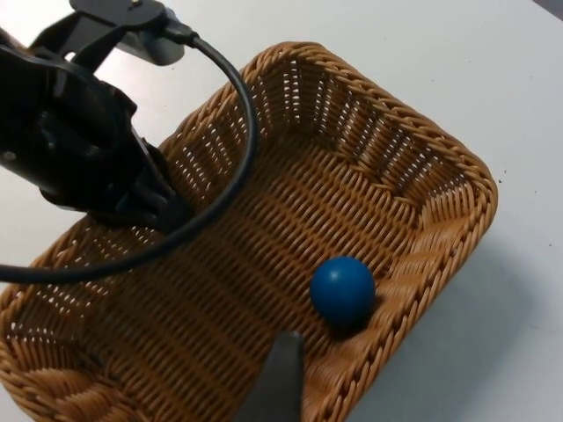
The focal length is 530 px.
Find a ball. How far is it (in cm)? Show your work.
Position in the image: (342, 293)
Opposite edges: (321, 264), (368, 321)
Size in pixels = √((368 − 321)² + (321 − 264)²) = 74 px
Physical size ≈ 4.7 cm
Depth = focal length × physical size ÷ size in pixels = 530 × 4.7 ÷ 74 = 33.7 cm
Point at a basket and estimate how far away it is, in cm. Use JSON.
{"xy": [457, 188], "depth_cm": 36.2}
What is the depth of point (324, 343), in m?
0.36
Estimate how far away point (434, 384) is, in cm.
36.5
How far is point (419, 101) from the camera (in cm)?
44.7
